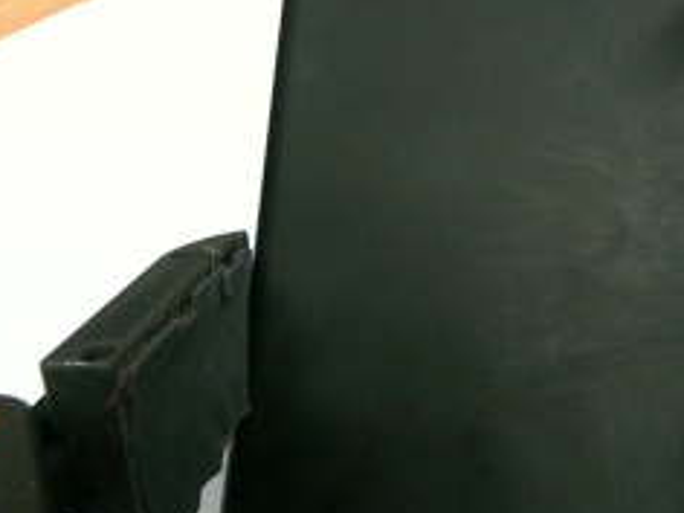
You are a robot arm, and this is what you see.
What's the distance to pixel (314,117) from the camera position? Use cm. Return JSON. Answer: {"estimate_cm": 10.6}
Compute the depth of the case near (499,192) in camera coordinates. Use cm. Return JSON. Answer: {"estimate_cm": 9.6}
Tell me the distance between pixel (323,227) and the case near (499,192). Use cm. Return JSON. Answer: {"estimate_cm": 2.8}
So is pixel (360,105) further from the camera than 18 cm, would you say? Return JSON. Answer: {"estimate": false}
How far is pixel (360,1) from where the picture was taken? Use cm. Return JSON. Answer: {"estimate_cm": 11.2}
